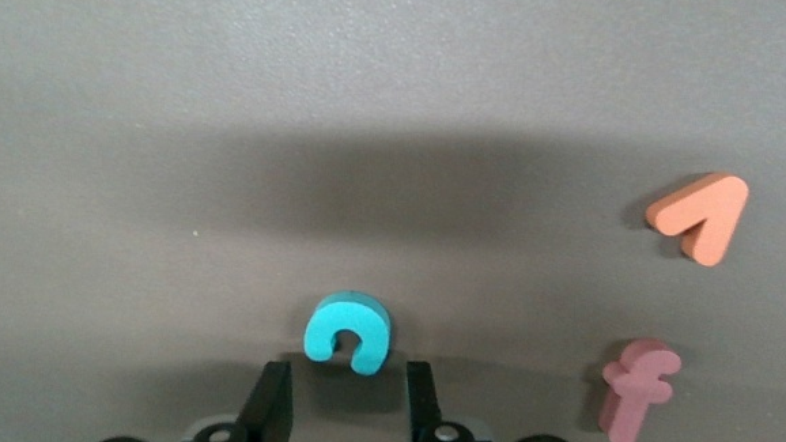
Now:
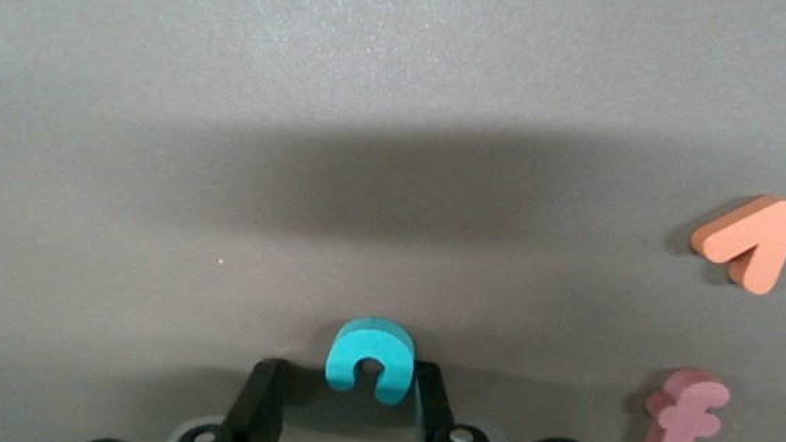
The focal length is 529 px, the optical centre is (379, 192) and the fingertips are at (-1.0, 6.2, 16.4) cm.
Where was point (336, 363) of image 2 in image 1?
[314, 334]
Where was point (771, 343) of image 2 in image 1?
[720, 313]
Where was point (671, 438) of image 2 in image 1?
[626, 405]
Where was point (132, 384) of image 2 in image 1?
[135, 376]
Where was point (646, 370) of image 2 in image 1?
[604, 341]
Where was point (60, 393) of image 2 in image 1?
[66, 386]
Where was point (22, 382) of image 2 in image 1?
[27, 375]
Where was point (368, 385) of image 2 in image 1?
[346, 356]
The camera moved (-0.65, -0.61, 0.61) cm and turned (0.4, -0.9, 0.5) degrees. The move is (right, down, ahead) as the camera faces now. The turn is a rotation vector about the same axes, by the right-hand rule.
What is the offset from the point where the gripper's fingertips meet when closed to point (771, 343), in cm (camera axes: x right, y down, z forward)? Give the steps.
In image 1: (720, 313)
Lens distortion: small
Without the rotation = (720, 313) rotated by (-0.4, 0.9, -0.5) degrees = (734, 315)
Shift in x = 734 − 771 = -37 px
Pixels from centre = 734 − 379 = 355 px
Depth = (focal length × move right − pixels from centre × move ahead) ÷ shift = (529 × (-0.65) − 355 × 0.61) ÷ (-37) = (-343.85 − 216.55) ÷ (-37) = -560.4 ÷ (-37) = 15.1 cm
Right of the camera = (x − centre x) × depth ÷ focal length = (771 − 379) × 15.1 ÷ 529 = 11.2 cm
Down from the camera = (y − centre y) × depth ÷ focal length = (343 − 192) × 15.1 ÷ 529 = 4.3 cm
From the fingertips = (right, down, depth) − fingertips = (11.2, 4.3, 15.1) − (-1.0, 6.2, 16.4) = (12.2, -1.9, -1.3) cm
Between the fingers? no
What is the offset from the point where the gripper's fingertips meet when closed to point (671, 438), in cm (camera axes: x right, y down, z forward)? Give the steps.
In image 1: (626, 405)
Lens distortion: small
Without the rotation = (626, 405) rotated by (-0.4, 0.9, -0.5) degrees = (639, 409)
Shift in x = 639 − 671 = -32 px
Pixels from centre = 639 − 379 = 260 px
Depth = (focal length × move right − pixels from centre × move ahead) ÷ shift = (529 × (-0.65) − 260 × 0.61) ÷ (-32) = (-343.85 − 158.6) ÷ (-32) = -502.45 ÷ (-32) = 15.7 cm
Right of the camera ≈ 8.8 cm
Down from the camera ≈ 7.4 cm
From the fingertips = (right, down, depth) − fingertips = (8.8, 7.4, 15.7) − (-1.0, 6.2, 16.4) = (9.8, 1.2, -0.7) cm
Between the fingers? no
